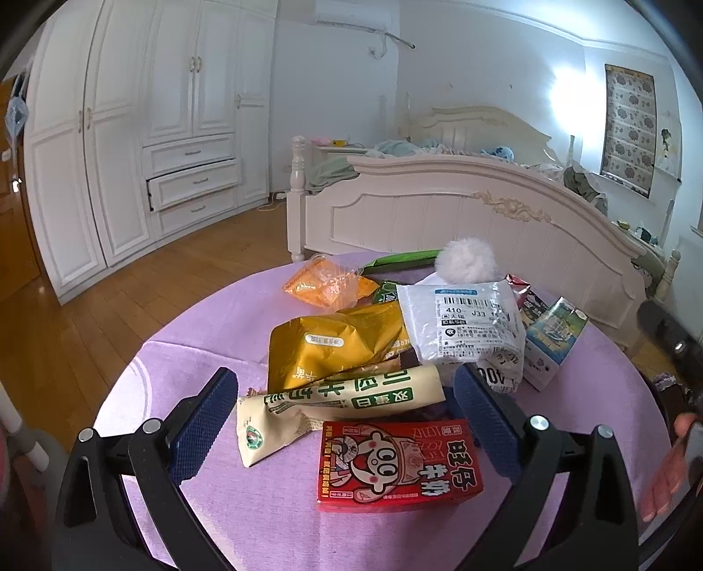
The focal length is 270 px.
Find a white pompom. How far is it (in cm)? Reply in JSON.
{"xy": [467, 261], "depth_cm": 26.0}
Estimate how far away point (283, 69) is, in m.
1.931
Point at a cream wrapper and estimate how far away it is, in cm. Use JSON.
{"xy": [338, 402], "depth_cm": 12.5}
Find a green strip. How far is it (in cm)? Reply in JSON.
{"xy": [400, 259], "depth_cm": 28.7}
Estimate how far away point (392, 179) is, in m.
0.999
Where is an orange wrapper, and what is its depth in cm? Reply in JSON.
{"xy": [327, 287], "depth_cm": 26.3}
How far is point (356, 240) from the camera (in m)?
1.218
